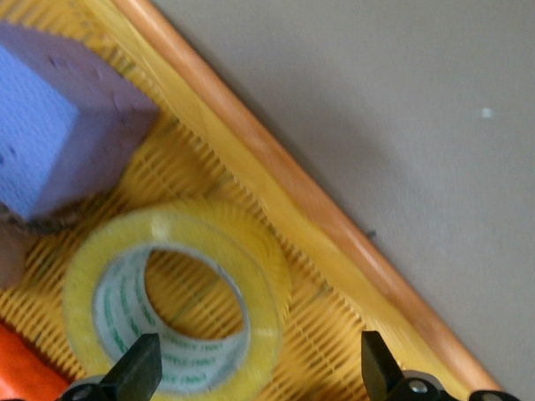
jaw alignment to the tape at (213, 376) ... left by 26mm / down by 25mm
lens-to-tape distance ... 174mm
